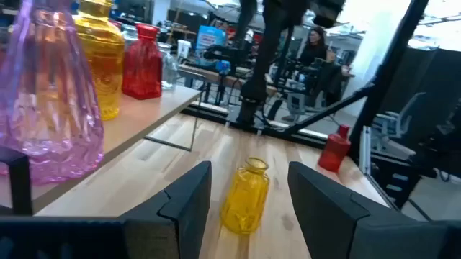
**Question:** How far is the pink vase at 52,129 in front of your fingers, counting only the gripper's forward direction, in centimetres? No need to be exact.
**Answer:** About 4cm.

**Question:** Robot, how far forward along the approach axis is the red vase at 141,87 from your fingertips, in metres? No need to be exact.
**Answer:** Around 0.27m forward.

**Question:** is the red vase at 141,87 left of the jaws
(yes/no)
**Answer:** Yes

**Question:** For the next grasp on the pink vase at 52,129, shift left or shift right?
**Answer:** I'm going with left.

